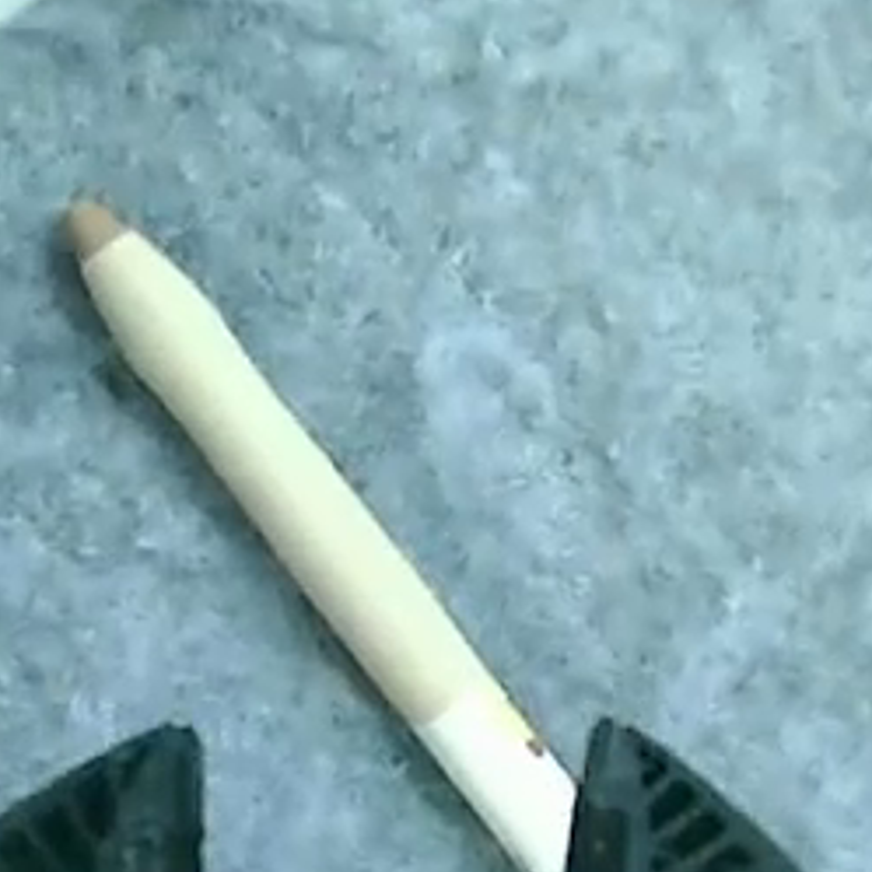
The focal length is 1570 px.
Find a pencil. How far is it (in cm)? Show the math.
Position in the image: (295, 516)
Edge pixels: (290, 572), (368, 513)
Size in the image = √((368 − 290)² + (572 − 513)²) = 98 px
Physical size ≈ 1.1 cm
Distance = focal length × physical size / size in the image = 1570 × 1.1 / 98 = 17.6 cm
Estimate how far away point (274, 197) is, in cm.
18.1
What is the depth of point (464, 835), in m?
0.187
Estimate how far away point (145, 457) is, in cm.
18.0
